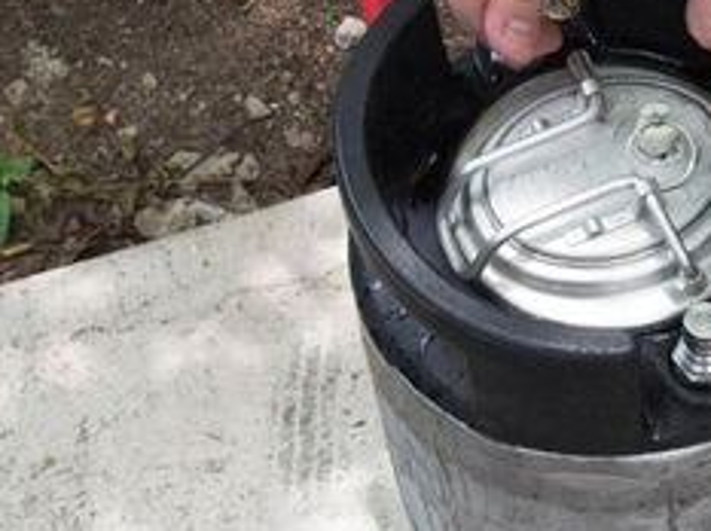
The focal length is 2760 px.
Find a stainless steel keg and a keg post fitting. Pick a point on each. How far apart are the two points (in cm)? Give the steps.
Stainless steel keg: pixel (611, 413), depth ≈ 111.9 cm
Keg post fitting: pixel (706, 346), depth ≈ 112.7 cm
Gap in the image plane ≈ 4.7 cm
Depth gap = 112.7 - 111.9 = 0.8 cm
Total distance = √(gap in the image plane² + depth gap²) = √(4.7² + 0.8²) = 4.8 cm
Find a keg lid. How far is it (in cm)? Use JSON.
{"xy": [605, 196], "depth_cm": 115.9}
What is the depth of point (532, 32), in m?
1.229
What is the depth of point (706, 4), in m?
1.189
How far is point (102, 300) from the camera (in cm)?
179.7
